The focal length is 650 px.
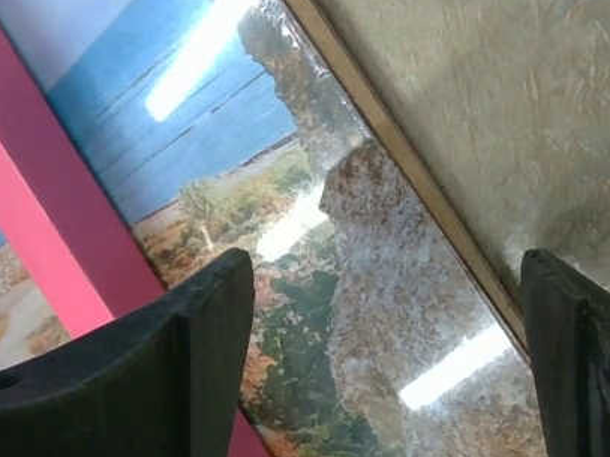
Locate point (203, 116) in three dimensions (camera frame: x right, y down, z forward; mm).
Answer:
(-26, -30, 176)

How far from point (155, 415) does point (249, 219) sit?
0.317 ft

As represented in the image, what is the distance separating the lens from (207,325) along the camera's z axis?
11.5 cm

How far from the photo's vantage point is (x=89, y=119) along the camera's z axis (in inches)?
7.43

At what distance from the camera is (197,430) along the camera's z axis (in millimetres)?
111

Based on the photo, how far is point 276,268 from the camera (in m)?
0.19

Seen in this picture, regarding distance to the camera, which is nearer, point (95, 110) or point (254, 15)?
point (254, 15)

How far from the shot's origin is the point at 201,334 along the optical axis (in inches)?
4.41

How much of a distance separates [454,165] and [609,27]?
0.152ft

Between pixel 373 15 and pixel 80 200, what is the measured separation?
0.09 m

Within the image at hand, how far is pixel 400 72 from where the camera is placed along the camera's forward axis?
0.15 metres

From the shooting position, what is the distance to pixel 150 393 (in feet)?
0.30

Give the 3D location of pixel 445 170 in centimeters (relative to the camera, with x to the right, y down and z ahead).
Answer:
(3.4, -1.4, 15.4)

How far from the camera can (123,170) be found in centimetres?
19.1

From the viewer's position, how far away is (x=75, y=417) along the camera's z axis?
7.1 cm

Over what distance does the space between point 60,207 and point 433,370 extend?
0.356ft

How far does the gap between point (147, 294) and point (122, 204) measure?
27mm

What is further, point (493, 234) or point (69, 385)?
point (493, 234)

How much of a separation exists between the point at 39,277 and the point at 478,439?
0.13 m

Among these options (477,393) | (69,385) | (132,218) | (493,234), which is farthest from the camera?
(132,218)

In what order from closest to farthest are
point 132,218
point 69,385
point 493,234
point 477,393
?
point 69,385 < point 493,234 < point 477,393 < point 132,218

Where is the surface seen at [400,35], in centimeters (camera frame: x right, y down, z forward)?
(2.2, -4.4, 14.6)
